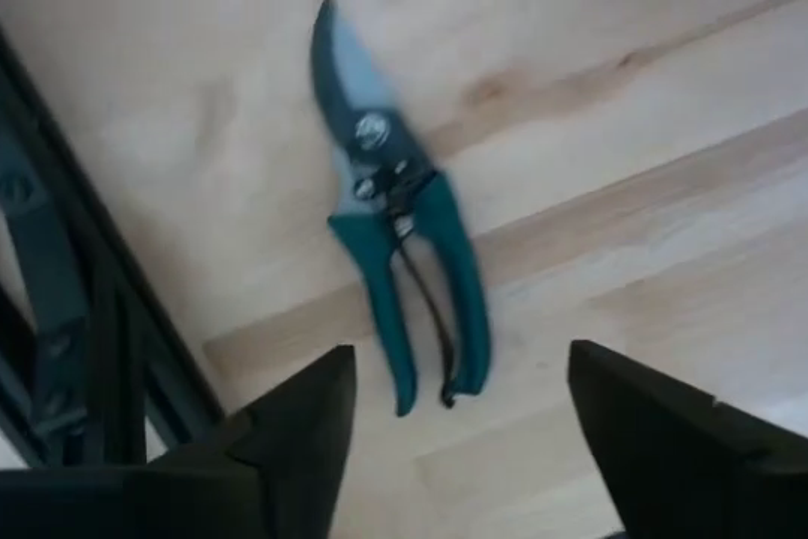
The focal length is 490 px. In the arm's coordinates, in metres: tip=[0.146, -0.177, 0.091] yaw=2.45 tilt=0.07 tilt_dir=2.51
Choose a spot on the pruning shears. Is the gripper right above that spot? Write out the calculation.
Pruning shears: at (383, 289)
Where the gripper would land: (423, 241)
Offset right in the picture ≈ -0.017 m
Offset up in the picture ≈ -0.020 m
Picture right, in the arm's axes = (cos(yaw), sin(yaw)) = (cos(2.45), sin(2.45)) = (-0.770, 0.638)
Picture up, in the arm's axes = (-sin(yaw), cos(yaw)) = (-0.638, -0.770)
Move = offset right · picture right + offset up · picture up = -0.017 · (-0.770, 0.638) + (-0.020) · (-0.638, -0.770) = (0.026, 0.005) m
Goal = tip + move = (0.146, -0.177) + (0.026, 0.005) = (0.172, -0.172) m
Length of the move = √(0.026² + 0.005²) = 0.026 m
Lined up (within 0.02 m)? 0.026 ≥ 0.02, so no
